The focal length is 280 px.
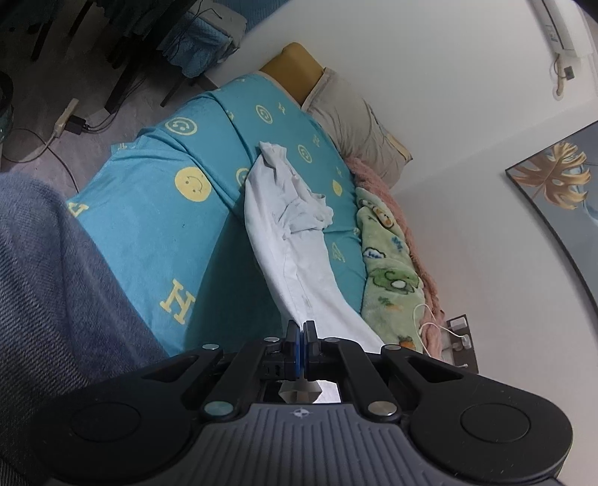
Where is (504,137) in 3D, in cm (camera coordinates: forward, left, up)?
(121.7, -120.7, 73.6)

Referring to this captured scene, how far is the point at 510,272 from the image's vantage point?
0.870 meters

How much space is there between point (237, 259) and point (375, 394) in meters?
0.417

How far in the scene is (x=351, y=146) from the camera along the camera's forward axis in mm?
1225

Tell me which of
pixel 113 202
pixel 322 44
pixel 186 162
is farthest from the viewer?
pixel 322 44

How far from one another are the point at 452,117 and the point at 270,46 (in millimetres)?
1037

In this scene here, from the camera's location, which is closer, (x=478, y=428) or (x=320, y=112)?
(x=478, y=428)

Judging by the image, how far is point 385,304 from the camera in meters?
0.749

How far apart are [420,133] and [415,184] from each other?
340mm

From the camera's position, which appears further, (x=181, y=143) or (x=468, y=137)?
(x=468, y=137)

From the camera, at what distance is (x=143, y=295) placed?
312 millimetres

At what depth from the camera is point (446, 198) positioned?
1.334 meters

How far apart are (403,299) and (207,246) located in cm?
58.5

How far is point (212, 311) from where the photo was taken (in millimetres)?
386

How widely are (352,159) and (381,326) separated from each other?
0.861 meters

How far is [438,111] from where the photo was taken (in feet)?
4.013

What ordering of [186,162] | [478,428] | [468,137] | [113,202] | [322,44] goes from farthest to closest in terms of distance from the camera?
[468,137] → [322,44] → [186,162] → [113,202] → [478,428]

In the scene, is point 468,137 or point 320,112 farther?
point 468,137

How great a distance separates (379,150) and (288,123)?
557 millimetres

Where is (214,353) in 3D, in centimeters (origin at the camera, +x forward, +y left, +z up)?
(9.1, 3.1, -3.3)

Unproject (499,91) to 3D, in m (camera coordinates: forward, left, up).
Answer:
(1.030, -1.093, 0.938)

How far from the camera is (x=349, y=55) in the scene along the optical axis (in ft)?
3.553

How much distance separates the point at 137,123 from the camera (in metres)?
0.853
